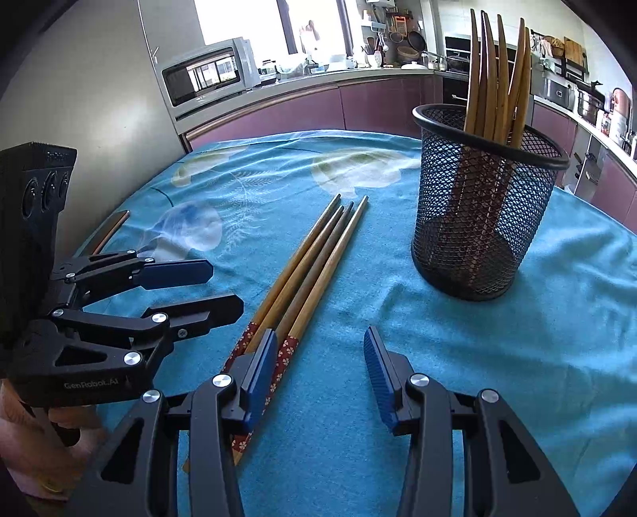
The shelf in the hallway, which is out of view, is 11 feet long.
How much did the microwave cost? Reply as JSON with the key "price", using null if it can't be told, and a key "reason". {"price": null, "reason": "The photo doesn't show what the microwave cost."}
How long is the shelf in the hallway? The shelf in the hallway is 11 feet long.
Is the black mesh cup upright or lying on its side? The black mesh cup is upright.
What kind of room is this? A kitchen
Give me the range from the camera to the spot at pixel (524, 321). 0.110 metres
